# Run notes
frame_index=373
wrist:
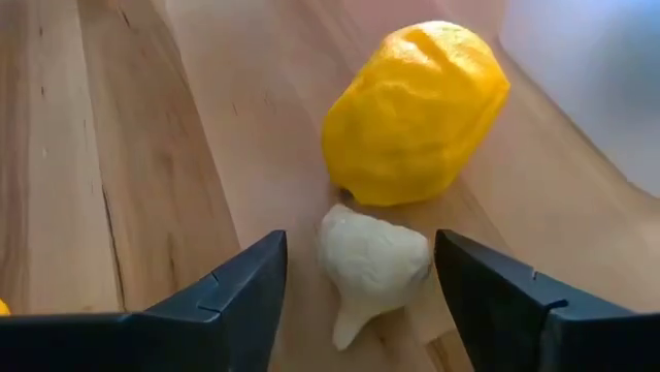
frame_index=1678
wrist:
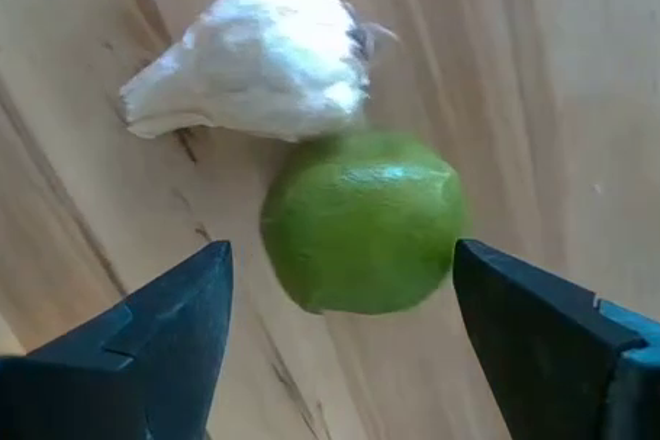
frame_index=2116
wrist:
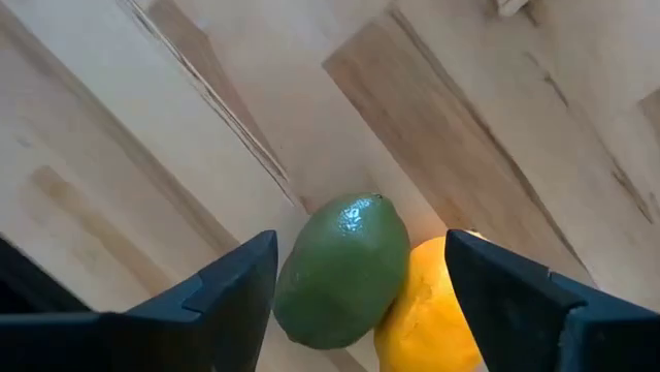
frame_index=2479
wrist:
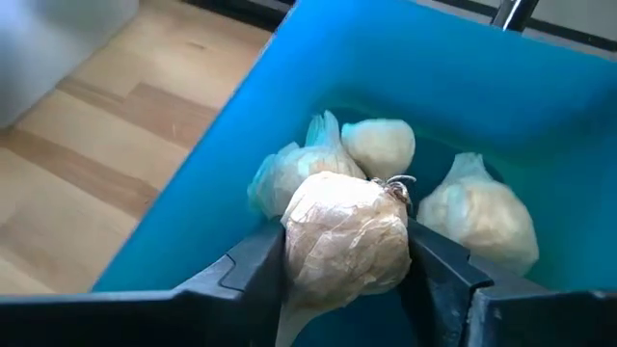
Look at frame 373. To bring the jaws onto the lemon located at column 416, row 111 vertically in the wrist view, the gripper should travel 0.04 metres up.
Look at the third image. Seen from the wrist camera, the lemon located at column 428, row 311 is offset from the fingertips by 0.03 metres right.
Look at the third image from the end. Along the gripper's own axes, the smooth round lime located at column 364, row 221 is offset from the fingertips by 0.00 metres right, 0.01 metres up and 0.00 metres back.
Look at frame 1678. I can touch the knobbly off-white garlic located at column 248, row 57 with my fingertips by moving 0.02 metres left, 0.05 metres up and 0.00 metres forward.
